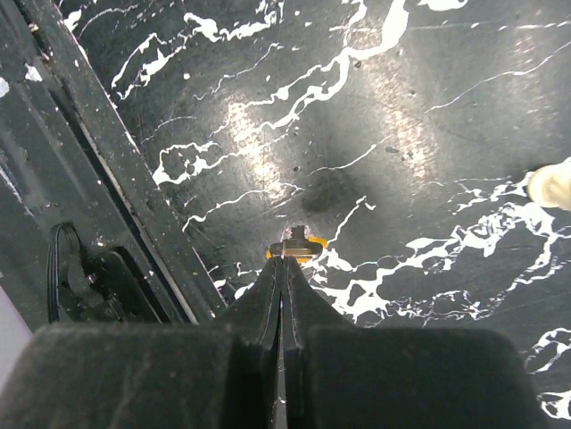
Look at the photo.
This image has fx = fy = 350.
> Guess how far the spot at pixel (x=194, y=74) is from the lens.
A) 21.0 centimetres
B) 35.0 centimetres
A) 21.0 centimetres
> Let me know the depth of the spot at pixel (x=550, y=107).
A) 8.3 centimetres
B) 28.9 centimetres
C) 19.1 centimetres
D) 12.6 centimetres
C) 19.1 centimetres
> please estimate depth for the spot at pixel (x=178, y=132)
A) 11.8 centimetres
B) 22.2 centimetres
B) 22.2 centimetres
